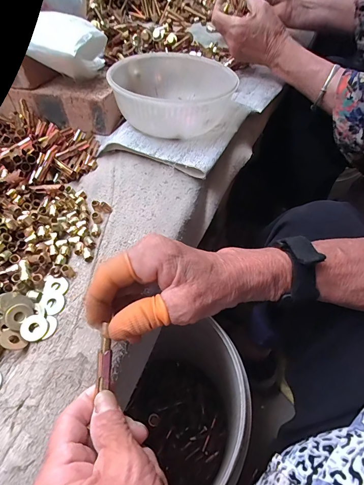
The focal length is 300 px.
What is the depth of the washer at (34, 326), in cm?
25.6
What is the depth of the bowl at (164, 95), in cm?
39.3
